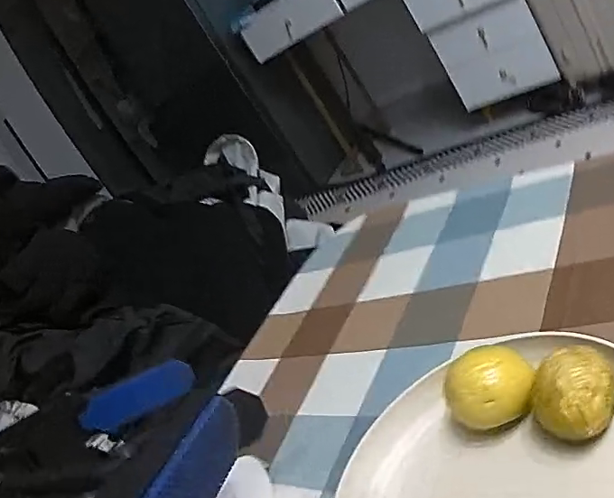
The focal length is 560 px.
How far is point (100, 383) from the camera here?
0.766 metres

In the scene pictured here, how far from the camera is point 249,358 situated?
1.970ft

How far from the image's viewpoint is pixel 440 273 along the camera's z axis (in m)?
0.498

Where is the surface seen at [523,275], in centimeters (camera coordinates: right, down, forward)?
(17.2, 2.2, 42.0)

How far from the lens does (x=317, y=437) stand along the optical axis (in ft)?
1.404

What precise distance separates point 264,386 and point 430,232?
23.3cm

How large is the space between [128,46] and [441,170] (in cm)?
162.5

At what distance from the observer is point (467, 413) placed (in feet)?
0.987

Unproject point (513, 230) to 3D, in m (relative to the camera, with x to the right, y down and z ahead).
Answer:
(0.186, -0.017, 0.478)

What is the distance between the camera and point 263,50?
2.389 meters

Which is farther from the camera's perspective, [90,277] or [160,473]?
[90,277]

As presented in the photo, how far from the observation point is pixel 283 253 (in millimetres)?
999

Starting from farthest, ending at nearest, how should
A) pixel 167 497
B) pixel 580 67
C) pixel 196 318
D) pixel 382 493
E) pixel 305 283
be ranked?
pixel 580 67
pixel 196 318
pixel 305 283
pixel 382 493
pixel 167 497

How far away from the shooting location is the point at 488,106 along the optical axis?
2388 mm

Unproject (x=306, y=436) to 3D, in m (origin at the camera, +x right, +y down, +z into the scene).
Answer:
(-0.006, 0.151, 0.437)

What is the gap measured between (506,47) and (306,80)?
1.016m

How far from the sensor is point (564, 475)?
0.855 ft

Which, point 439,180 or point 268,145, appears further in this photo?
point 268,145

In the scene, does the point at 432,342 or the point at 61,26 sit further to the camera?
the point at 61,26

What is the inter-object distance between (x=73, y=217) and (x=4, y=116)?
302.9 cm

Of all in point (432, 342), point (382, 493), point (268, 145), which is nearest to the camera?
point (382, 493)

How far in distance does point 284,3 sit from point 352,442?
2169 millimetres

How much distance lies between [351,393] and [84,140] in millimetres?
3024
